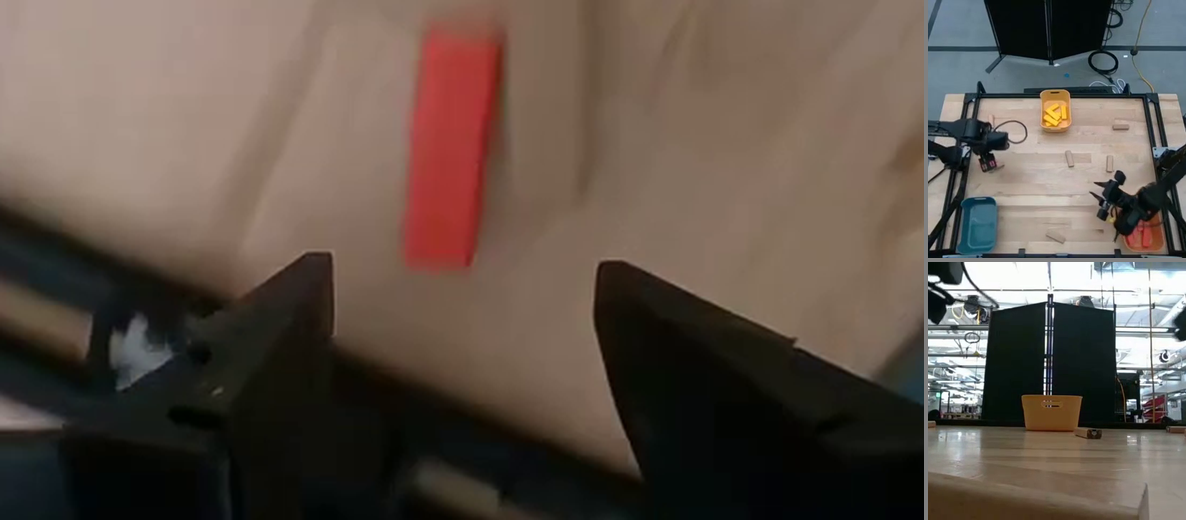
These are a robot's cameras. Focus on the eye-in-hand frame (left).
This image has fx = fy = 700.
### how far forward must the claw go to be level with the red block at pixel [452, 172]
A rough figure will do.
10 cm

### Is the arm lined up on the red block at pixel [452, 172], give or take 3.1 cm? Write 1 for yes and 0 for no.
1

